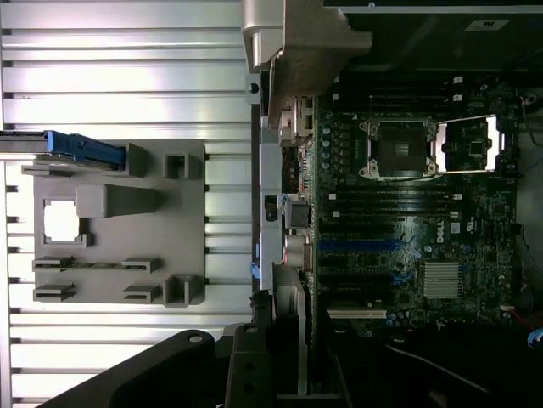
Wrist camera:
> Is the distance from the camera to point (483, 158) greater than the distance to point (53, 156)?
Yes.
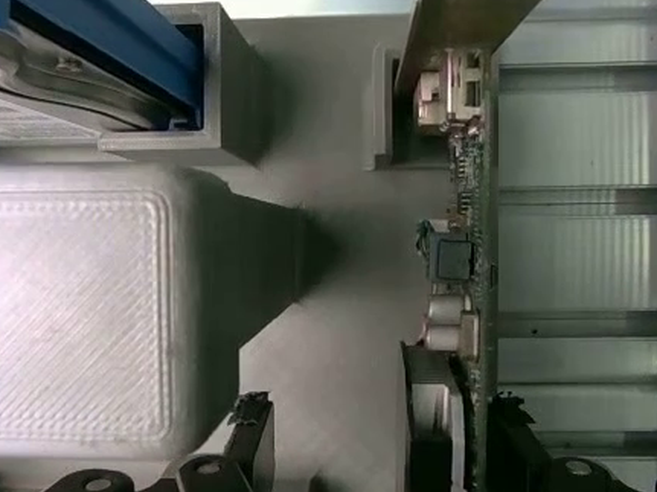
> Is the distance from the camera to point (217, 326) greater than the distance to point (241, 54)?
No.
